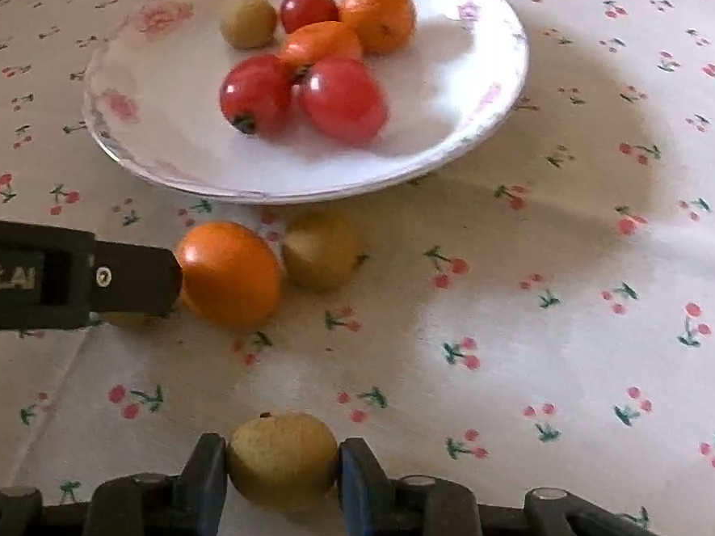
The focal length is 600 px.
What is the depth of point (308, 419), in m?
0.142
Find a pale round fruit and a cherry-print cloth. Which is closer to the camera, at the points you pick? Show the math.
Pale round fruit: pixel (283, 455), depth ≈ 13.4 cm
Cherry-print cloth: pixel (647, 301), depth ≈ 18.4 cm
Comparison: 13.4 < 18.4
Closer to the camera: pale round fruit
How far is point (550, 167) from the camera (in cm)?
21.8
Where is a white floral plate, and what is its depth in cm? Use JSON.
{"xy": [153, 79], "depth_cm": 25.7}
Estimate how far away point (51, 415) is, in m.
0.198
